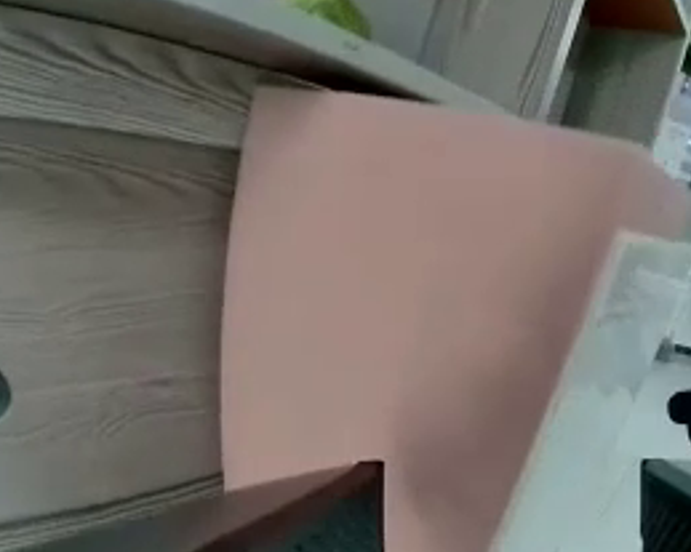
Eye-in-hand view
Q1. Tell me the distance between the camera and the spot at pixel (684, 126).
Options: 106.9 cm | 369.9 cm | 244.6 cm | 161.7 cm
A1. 244.6 cm

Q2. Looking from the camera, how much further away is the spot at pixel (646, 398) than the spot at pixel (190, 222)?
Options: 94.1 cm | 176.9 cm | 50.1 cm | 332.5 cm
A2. 176.9 cm

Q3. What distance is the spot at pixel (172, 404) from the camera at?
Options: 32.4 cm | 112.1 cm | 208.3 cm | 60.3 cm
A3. 32.4 cm

